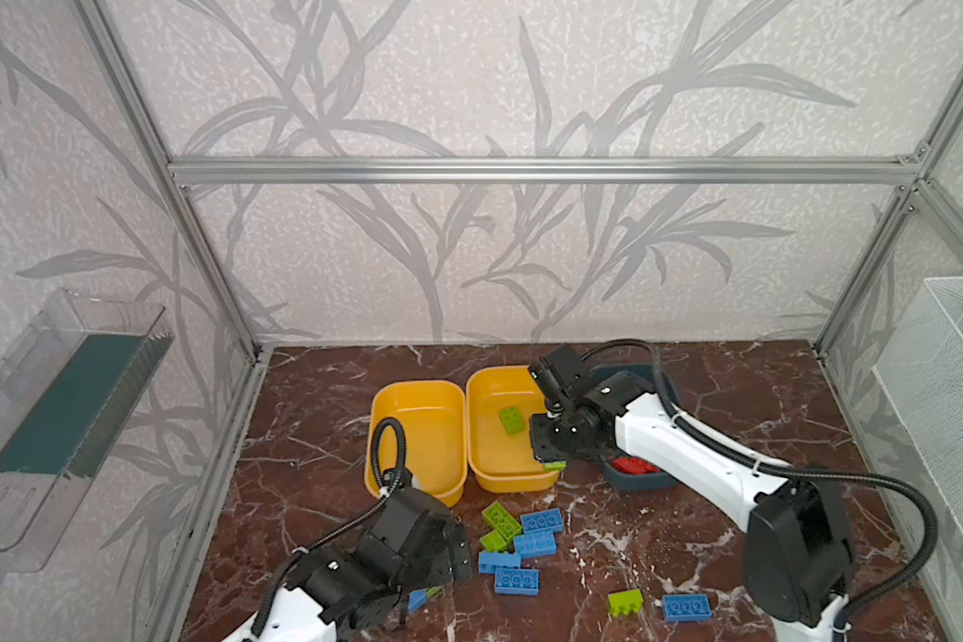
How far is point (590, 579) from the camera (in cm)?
92.1
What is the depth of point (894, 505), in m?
1.057
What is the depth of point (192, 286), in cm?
107.5
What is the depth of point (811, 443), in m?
1.088
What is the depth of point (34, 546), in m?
0.560
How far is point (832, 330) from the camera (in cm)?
121.7
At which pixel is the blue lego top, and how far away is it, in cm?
(544, 521), 95.9 cm
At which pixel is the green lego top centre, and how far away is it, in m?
(504, 527), 0.953 m
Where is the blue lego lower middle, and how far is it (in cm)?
(506, 582), 90.2 cm
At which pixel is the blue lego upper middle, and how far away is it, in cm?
(532, 544), 93.8 cm
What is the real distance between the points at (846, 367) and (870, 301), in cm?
14.7
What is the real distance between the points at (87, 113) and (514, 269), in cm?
67.5
